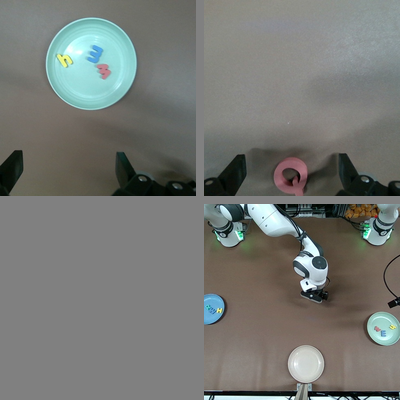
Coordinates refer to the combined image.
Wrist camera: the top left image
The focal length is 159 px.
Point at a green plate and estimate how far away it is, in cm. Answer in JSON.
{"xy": [82, 87], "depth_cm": 38.1}
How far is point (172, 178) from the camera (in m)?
0.425
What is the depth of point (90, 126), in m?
0.409
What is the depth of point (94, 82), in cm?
37.6
